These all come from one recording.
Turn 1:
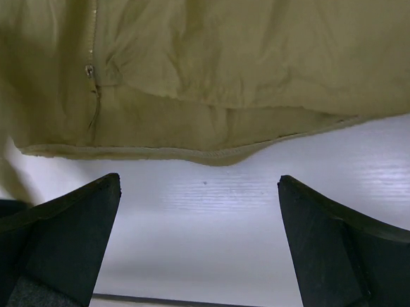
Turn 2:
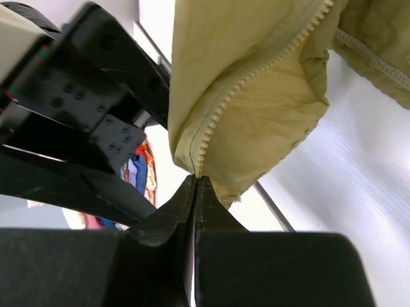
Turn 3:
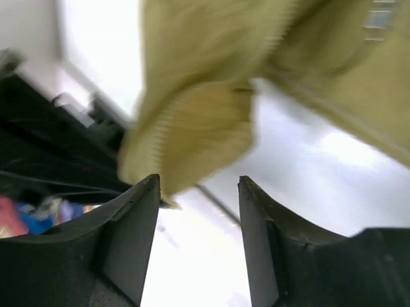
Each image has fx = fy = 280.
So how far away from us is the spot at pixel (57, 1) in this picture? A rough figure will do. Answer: 22 inches
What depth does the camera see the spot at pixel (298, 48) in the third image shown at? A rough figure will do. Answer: 9 inches
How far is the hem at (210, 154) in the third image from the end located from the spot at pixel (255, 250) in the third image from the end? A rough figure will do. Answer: 4 inches
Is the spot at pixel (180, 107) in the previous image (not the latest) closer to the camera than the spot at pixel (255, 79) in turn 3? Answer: Yes
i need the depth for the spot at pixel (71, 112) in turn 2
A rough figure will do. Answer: 6 inches
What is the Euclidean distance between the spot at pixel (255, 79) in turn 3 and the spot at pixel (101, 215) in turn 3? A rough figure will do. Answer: 8 inches
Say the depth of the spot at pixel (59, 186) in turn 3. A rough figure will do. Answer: 8 inches
